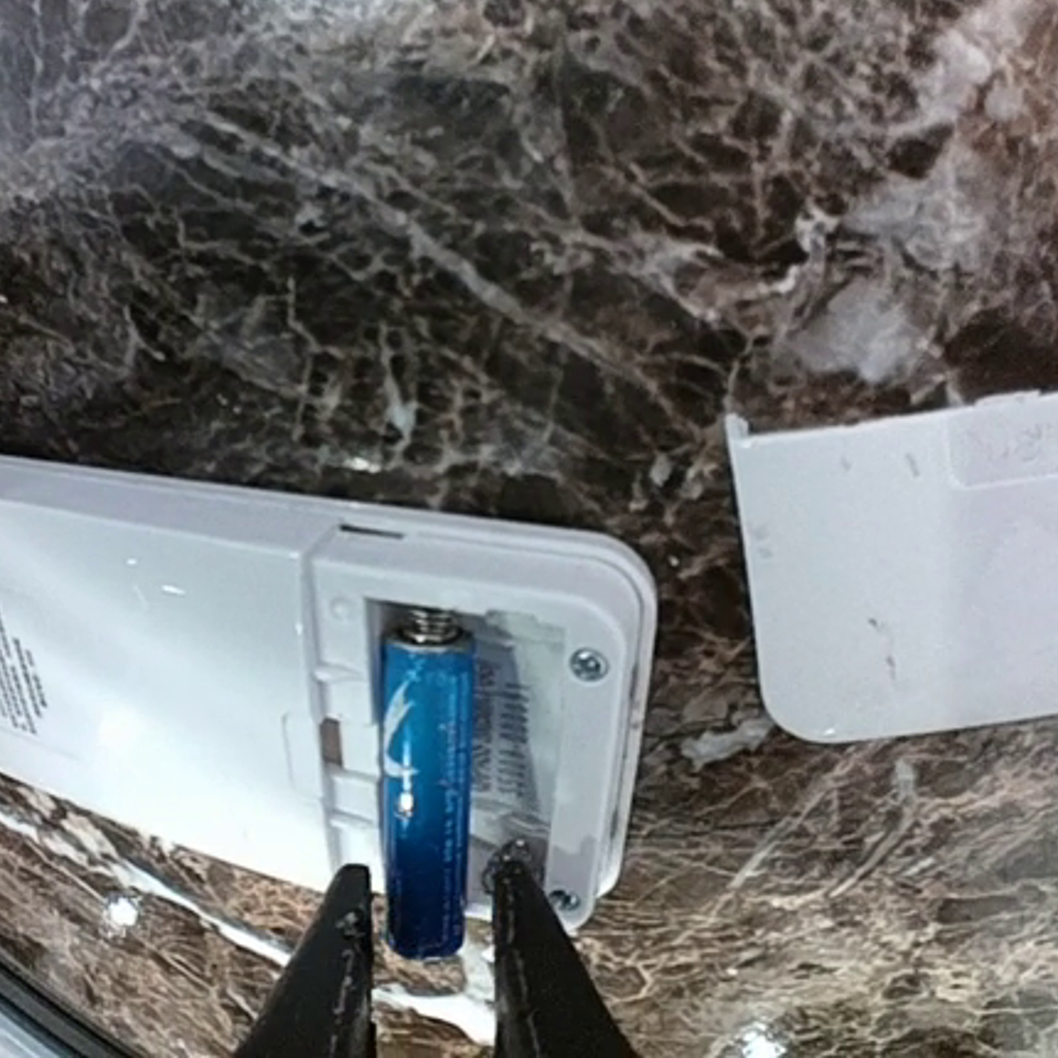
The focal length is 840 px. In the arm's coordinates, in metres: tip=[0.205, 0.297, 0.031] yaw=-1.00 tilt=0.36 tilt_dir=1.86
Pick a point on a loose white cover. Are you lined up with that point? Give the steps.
Loose white cover: at (995, 554)
Spot straight below the gripper: (481, 796)
Error right in the picture ≈ 0.054 m
Error up in the picture ≈ 0.050 m
Picture right, in the arm's axes = (cos(yaw), sin(yaw)) = (cos(-1.00), sin(-1.00)) = (0.540, -0.841)
Picture up, in the arm's axes = (-sin(yaw), cos(yaw)) = (0.841, 0.540)
Move = error right · picture right + error up · picture up = 0.054 · (0.540, -0.841) + 0.050 · (0.841, 0.540) = (0.071, -0.018) m
Target = tip + move = (0.205, 0.297) + (0.071, -0.018) = (0.276, 0.279) m
Length of the move = √(0.071² + (-0.018)²) = 0.073 m
Lined up (within 0.02 m)? 0.073 ≥ 0.02, so no
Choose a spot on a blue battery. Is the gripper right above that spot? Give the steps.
Blue battery: at (424, 776)
Spot straight below the gripper: (481, 796)
Error right in the picture ≈ -0.001 m
Error up in the picture ≈ 0.019 m
Picture right, in the arm's axes = (cos(yaw), sin(yaw)) = (cos(-1.00), sin(-1.00)) = (0.540, -0.841)
Picture up, in the arm's axes = (-sin(yaw), cos(yaw)) = (0.841, 0.540)
Move = error right · picture right + error up · picture up = -0.001 · (0.540, -0.841) + 0.019 · (0.841, 0.540) = (0.015, 0.011) m
Target = tip + move = (0.205, 0.297) + (0.015, 0.011) = (0.220, 0.308) m
Length of the move = √(0.015² + 0.011²) = 0.019 m
Lined up (within 0.02 m)? 0.019 < 0.02, so yes
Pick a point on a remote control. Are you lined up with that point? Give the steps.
Remote control: at (134, 640)
Spot straight below the gripper: (481, 796)
Error right in the picture ≈ -0.040 m
Error up in the picture ≈ 0.027 m
Picture right, in the arm's axes = (cos(yaw), sin(yaw)) = (cos(-1.00), sin(-1.00)) = (0.540, -0.841)
Picture up, in the arm's axes = (-sin(yaw), cos(yaw)) = (0.841, 0.540)
Move = error right · picture right + error up · picture up = -0.040 · (0.540, -0.841) + 0.027 · (0.841, 0.540) = (0.001, 0.048) m
Target = tip + move = (0.205, 0.297) + (0.001, 0.048) = (0.206, 0.345) m
Length of the move = √(0.001² + 0.048²) = 0.048 m
Lined up (within 0.02 m)? 0.048 ≥ 0.02, so no
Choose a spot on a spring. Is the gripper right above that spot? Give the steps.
Spring: at (431, 621)
Spot straight below the gripper: (481, 796)
Error right in the picture ≈ -0.003 m
Error up in the picture ≈ 0.035 m
Picture right, in the arm's axes = (cos(yaw), sin(yaw)) = (cos(-1.00), sin(-1.00)) = (0.540, -0.841)
Picture up, in the arm's axes = (-sin(yaw), cos(yaw)) = (0.841, 0.540)
Move = error right · picture right + error up · picture up = -0.003 · (0.540, -0.841) + 0.035 · (0.841, 0.540) = (0.028, 0.021) m
Target = tip + move = (0.205, 0.297) + (0.028, 0.021) = (0.233, 0.318) m
Length of the move = √(0.028² + 0.021²) = 0.035 m
Lined up (within 0.02 m)? 0.035 ≥ 0.02, so no
